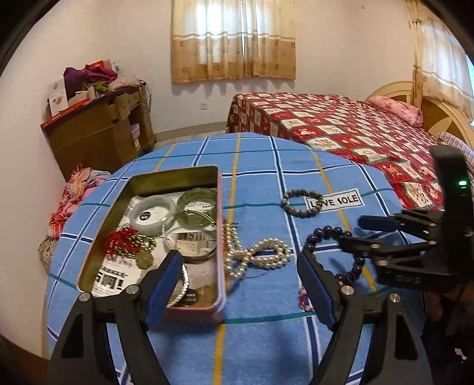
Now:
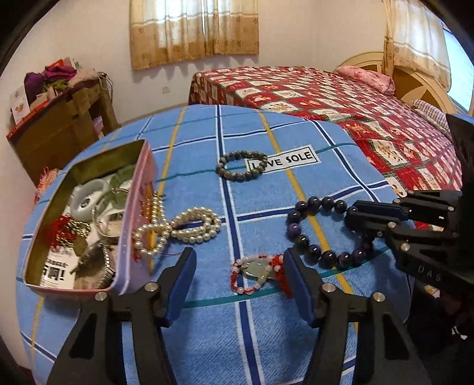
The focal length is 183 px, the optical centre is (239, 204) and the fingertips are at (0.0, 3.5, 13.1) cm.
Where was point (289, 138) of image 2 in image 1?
[339, 180]
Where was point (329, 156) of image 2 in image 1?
[372, 200]
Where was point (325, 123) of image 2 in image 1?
[368, 167]
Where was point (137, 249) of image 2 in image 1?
[227, 272]
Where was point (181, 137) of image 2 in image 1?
[243, 167]
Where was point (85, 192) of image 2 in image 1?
[146, 205]
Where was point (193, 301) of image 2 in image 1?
[269, 316]
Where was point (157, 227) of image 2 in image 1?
[238, 253]
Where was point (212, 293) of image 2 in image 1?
[285, 310]
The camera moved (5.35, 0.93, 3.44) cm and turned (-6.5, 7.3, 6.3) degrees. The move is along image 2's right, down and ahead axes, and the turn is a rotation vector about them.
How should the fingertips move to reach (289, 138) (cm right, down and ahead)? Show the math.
Match in image 1: (339, 180)
Lens distortion: too large to triangulate
Depth ≈ 25.2 cm
Right of the camera ≈ 7.5 cm
Down from the camera ≈ -9.8 cm
From the fingertips = (right, down, depth) − fingertips = (7.5, -9.8, 25.2) − (0.0, 3.5, 13.1) = (7.5, -13.3, 12.1) cm
Is that point where the fingertips would close? no
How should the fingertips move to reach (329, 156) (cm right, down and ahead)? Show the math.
Match in image 1: (372, 200)
Lens distortion: too large to triangulate
Depth ≈ 21.8 cm
Right of the camera ≈ 12.2 cm
Down from the camera ≈ -6.4 cm
From the fingertips = (right, down, depth) − fingertips = (12.2, -6.4, 21.8) − (0.0, 3.5, 13.1) = (12.2, -9.9, 8.7) cm
Is that point where the fingertips would close? no
